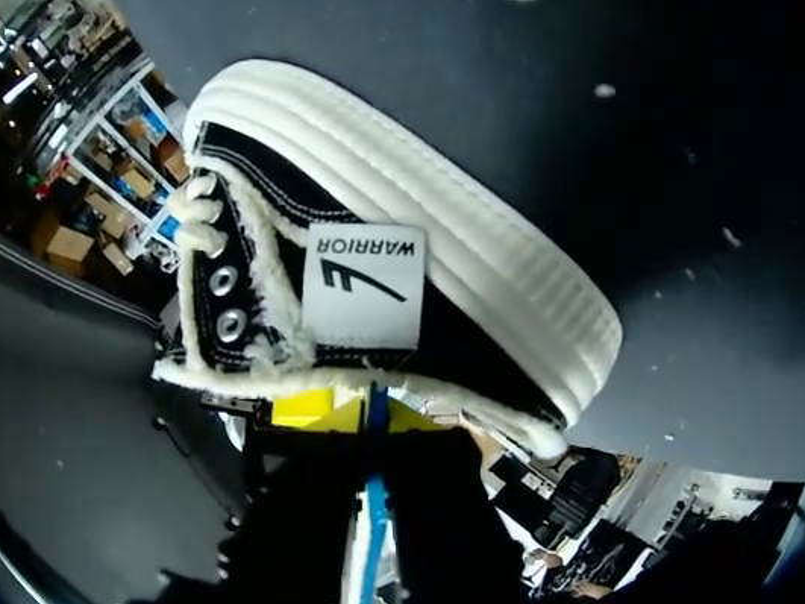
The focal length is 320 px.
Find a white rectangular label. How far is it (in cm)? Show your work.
Pixel: (364, 269)
Edge pixels: (362, 346), (366, 225)
Size in the image = √((366 − 362)² + (346 − 225)²) = 121 px
Physical size ≈ 3.6 cm
Depth = focal length × physical size / size in the image = 320 × 3.6 / 121 = 9.5 cm
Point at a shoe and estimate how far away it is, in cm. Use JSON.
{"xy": [290, 154], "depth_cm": 10.4}
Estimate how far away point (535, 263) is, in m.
0.084
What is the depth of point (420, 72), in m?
0.071
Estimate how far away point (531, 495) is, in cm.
211.6
